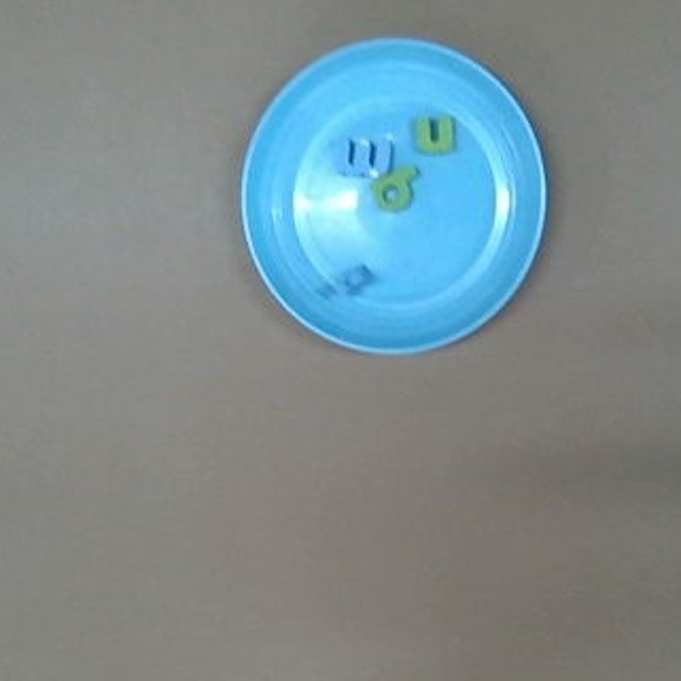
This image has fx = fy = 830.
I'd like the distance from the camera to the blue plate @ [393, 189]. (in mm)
550 mm

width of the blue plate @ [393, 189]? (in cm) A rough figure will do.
20 cm

